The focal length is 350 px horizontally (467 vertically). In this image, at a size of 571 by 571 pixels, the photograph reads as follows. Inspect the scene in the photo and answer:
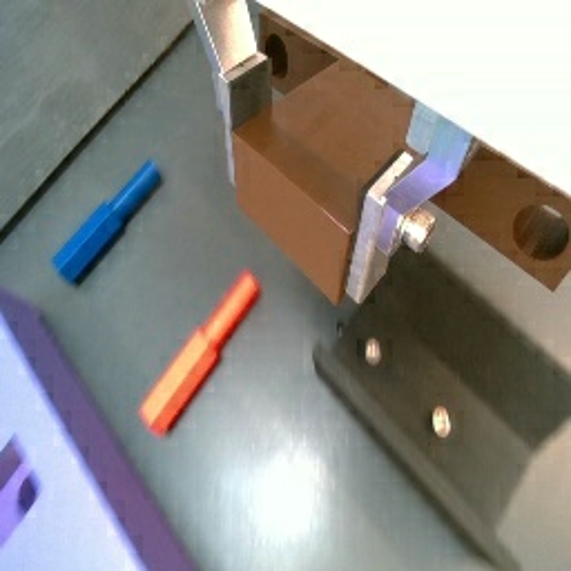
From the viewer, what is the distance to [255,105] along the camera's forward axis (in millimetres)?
152

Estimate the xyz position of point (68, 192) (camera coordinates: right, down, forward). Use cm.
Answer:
(-19.5, -6.6, 32.0)

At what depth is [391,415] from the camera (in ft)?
0.72

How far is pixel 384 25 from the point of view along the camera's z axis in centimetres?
7.0

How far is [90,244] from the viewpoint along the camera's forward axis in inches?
10.97

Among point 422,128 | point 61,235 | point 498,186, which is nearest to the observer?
point 422,128

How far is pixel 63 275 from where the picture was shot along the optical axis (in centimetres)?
27.4

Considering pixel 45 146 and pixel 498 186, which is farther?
pixel 45 146

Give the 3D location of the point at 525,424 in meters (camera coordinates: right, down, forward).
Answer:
(0.143, 0.060, 0.201)

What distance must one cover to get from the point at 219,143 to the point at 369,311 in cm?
17.2

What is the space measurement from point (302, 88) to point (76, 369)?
228 millimetres

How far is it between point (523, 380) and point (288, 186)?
0.16 m

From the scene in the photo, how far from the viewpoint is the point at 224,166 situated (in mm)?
303

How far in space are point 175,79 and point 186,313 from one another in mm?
187

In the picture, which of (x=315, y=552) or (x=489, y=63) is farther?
(x=315, y=552)

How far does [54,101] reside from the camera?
0.31 m

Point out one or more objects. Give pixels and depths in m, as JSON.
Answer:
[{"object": "thin orange peg", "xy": [201, 351], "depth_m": 0.235}, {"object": "blue peg", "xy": [108, 221], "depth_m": 0.281}, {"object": "board", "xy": [41, 436], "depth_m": 0.198}, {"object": "dark fixture", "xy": [458, 436], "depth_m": 0.210}]

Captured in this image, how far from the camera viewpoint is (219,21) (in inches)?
5.25
